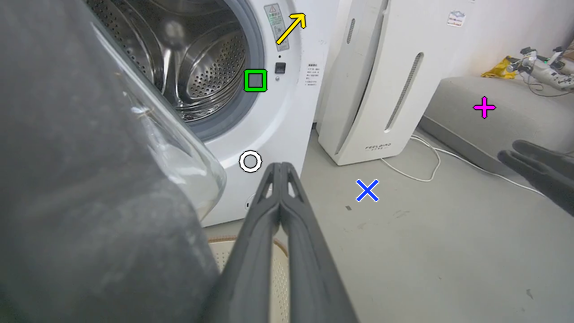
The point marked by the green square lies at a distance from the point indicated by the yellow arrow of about 15 cm.
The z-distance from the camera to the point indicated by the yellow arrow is 39 cm.
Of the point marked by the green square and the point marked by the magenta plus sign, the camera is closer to the point marked by the green square.
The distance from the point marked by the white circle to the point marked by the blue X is 56 cm.
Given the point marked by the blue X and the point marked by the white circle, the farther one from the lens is the point marked by the blue X.
